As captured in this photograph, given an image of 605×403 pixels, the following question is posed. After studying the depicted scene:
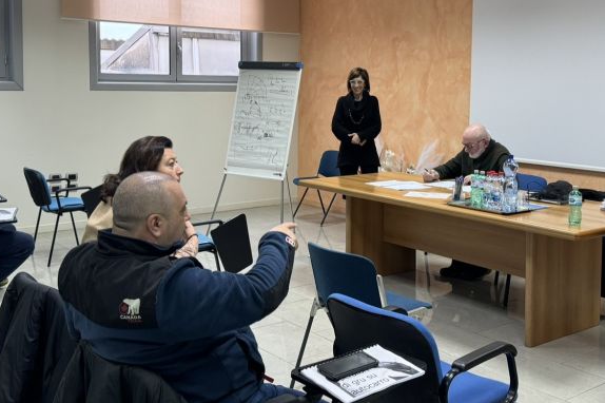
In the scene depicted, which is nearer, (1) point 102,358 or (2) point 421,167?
(1) point 102,358

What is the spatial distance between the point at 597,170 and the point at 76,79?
487 cm

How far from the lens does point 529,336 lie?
13.4 feet

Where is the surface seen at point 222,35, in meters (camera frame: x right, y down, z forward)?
(-0.92, -1.91, 8.44)

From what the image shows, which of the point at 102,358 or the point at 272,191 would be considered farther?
the point at 272,191

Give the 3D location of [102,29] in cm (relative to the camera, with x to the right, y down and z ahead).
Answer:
(-204, -177, 755)

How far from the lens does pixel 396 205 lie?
16.8 ft

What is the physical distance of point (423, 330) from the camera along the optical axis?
215 centimetres

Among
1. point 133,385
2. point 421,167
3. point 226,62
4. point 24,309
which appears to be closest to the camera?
point 133,385

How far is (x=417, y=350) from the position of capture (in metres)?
2.19

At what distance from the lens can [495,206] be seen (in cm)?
413

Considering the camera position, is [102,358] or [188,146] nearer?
[102,358]

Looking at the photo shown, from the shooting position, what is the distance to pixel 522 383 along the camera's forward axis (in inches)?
143

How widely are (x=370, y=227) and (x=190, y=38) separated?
3.82 meters

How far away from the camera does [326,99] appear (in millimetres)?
8487

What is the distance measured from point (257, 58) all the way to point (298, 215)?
6.33 feet

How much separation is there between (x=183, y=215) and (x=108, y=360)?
416 millimetres

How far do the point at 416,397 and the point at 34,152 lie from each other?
568cm

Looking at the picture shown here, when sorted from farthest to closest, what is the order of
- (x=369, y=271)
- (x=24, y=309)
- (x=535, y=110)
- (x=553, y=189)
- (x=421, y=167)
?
(x=421, y=167)
(x=535, y=110)
(x=553, y=189)
(x=369, y=271)
(x=24, y=309)

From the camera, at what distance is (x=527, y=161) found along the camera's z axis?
6188 millimetres

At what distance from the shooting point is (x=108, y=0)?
721 cm

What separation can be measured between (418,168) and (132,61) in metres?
3.22

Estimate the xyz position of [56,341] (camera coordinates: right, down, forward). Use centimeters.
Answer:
(-77, 43, 238)
